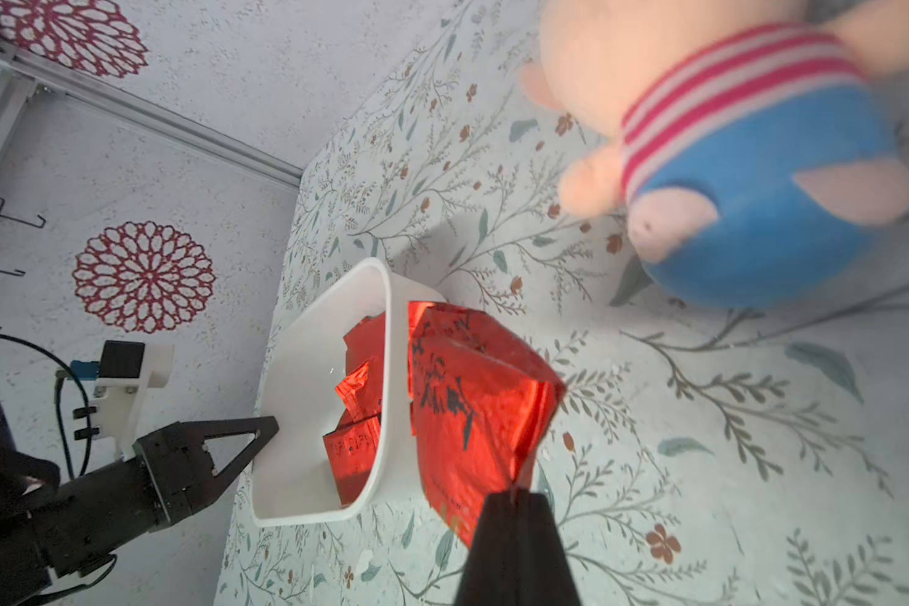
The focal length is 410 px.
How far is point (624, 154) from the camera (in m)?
0.17
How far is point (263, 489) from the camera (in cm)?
37.3
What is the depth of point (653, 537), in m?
0.18
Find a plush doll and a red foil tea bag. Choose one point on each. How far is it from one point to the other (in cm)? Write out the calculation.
Plush doll: pixel (755, 172), depth ≈ 12.3 cm
Red foil tea bag: pixel (353, 441), depth ≈ 32.5 cm
Offset across the image ≈ 24.7 cm
Depth offset = 32.5 - 12.3 = 20.2 cm
Total distance = √(offset across the image² + depth offset²) = √(24.7² + 20.2²) = 31.9 cm
